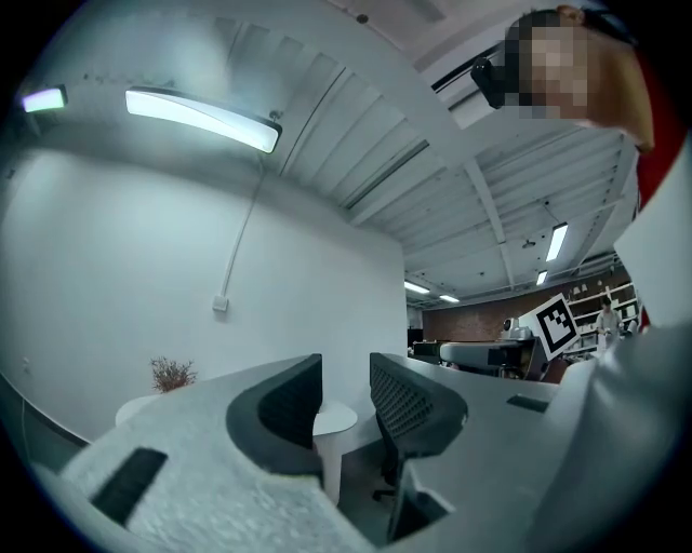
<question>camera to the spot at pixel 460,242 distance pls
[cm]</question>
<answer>The depth is 226.2 centimetres.</answer>
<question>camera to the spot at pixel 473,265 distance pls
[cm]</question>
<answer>The depth is 295.8 centimetres.</answer>
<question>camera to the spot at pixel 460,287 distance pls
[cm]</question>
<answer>The depth is 447.9 centimetres.</answer>
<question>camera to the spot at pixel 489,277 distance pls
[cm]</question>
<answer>The depth is 346.1 centimetres.</answer>
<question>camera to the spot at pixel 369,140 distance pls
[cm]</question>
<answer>The depth is 105.4 centimetres.</answer>
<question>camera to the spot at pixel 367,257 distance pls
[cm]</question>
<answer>The depth is 182.2 centimetres.</answer>
